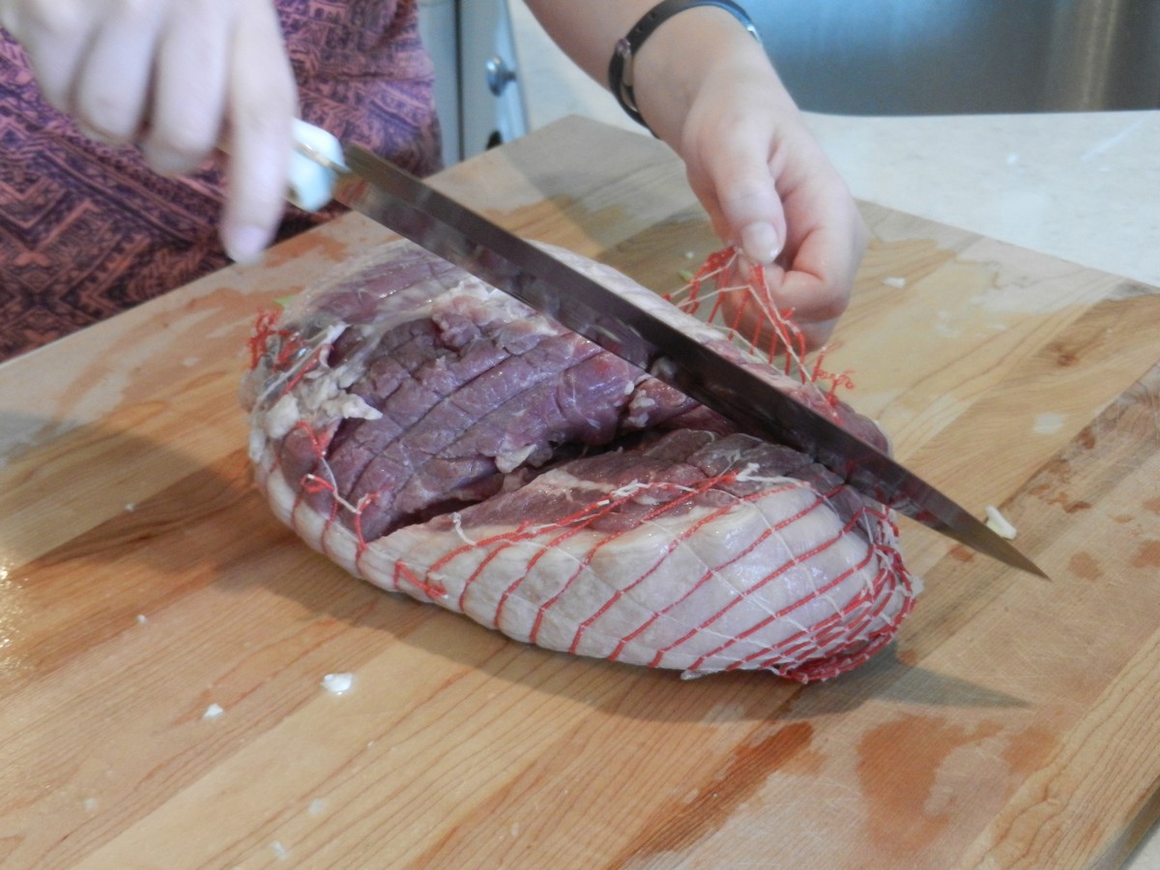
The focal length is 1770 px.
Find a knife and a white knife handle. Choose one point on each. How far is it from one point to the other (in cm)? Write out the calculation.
Knife: at (620, 325), depth ≈ 65.1 cm
White knife handle: at (313, 166), depth ≈ 61.2 cm
Difference in the image plane ≈ 11.9 cm
Depth difference = 65.1 − 61.2 = 3.9 cm
Total distance = √(difference in the image plane² + depth difference²) = √(11.9² + 3.9²) = 12.5 cm
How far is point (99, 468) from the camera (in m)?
0.756
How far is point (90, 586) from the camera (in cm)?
70.2
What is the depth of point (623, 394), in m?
0.688
